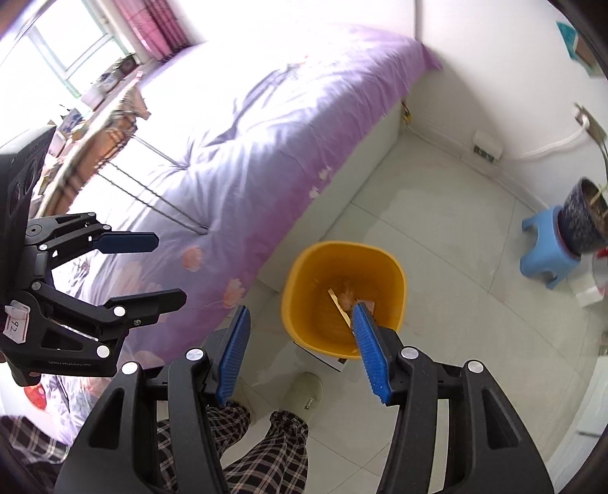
Operator: Which is at less depth: the spot at (418, 182) or the spot at (143, 234)? Tell me briefly.
Robot: Going with the spot at (143, 234).
Operator: What's the range from the camera to the spot at (331, 442) (m)? Answer in a sentence.
Robot: Its depth is about 0.593 metres.
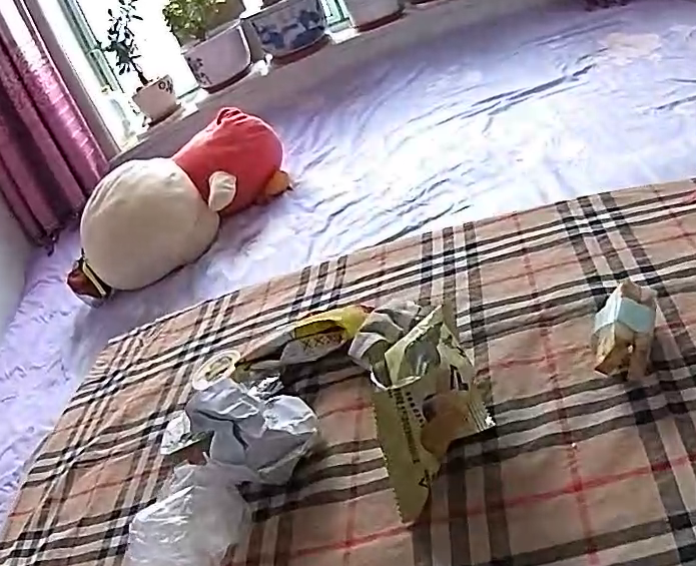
Operator: Which is at less depth: the spot at (497, 133) or the spot at (297, 530)? Tell me briefly.
Robot: Going with the spot at (297, 530).
Operator: What's the range from the camera to the spot at (318, 415) (m)? Answer in a sentence.
Robot: Its depth is about 0.333 metres.
